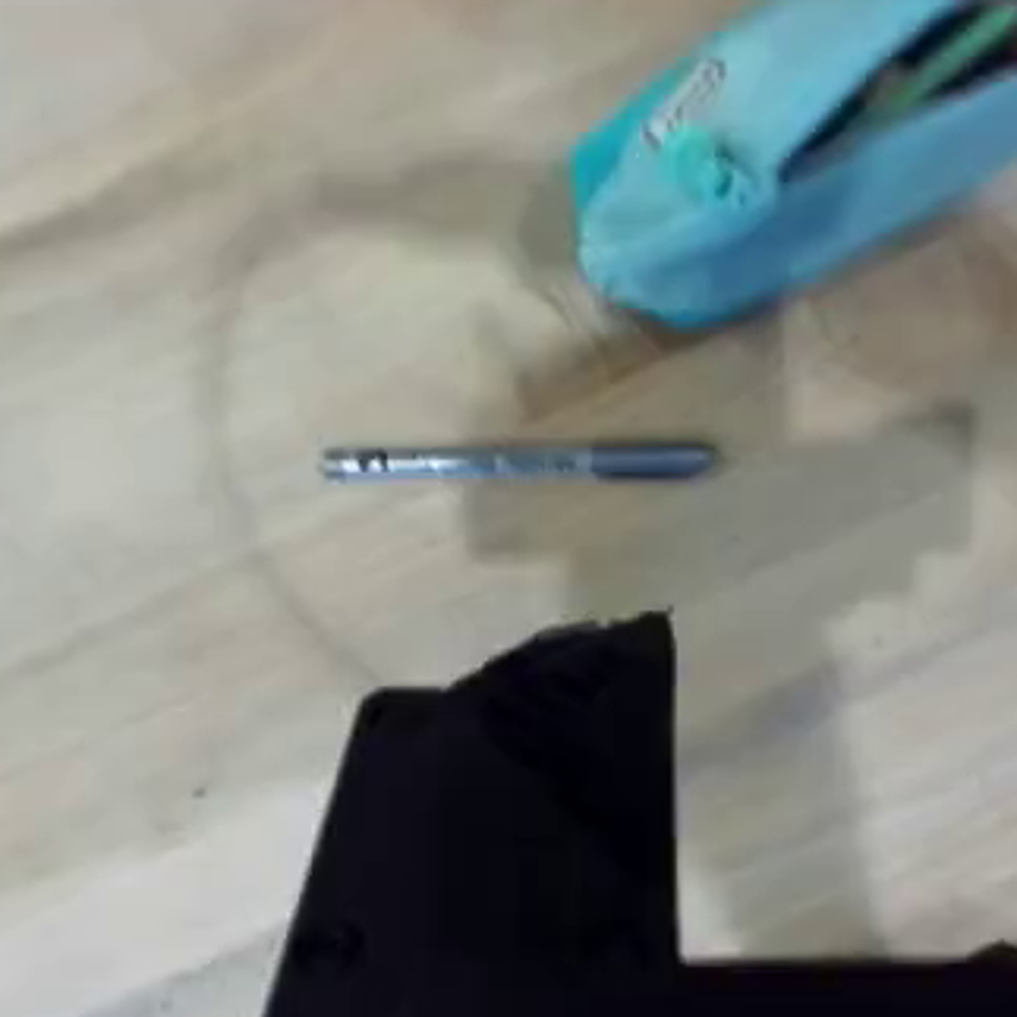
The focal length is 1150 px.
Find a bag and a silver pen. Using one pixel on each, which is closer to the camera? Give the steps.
Bag: pixel (763, 165), depth ≈ 32.9 cm
Silver pen: pixel (596, 458), depth ≈ 42.9 cm
Compare the depths: 32.9 < 42.9
Answer: bag
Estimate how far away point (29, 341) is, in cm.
40.4
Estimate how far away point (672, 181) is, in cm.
34.8
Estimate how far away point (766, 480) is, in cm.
44.4
